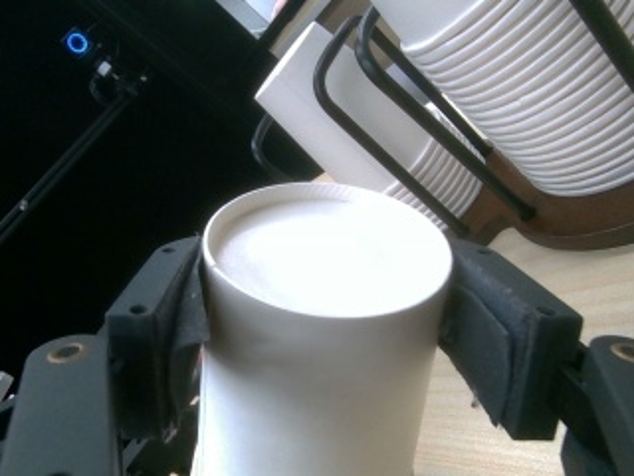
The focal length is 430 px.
In this image, which is closer: pixel (389, 169) or pixel (583, 356)?
Options: pixel (583, 356) | pixel (389, 169)
Answer:
pixel (583, 356)
Pixel (139, 199) is how far from the camera?
Options: 0.238 meters | 0.397 meters | 1.111 meters | 0.665 meters
Answer:
1.111 meters
Let me know whether pixel (78, 209) is farther from the camera than 0.4 meters.
Options: Yes | No
Answer:
Yes
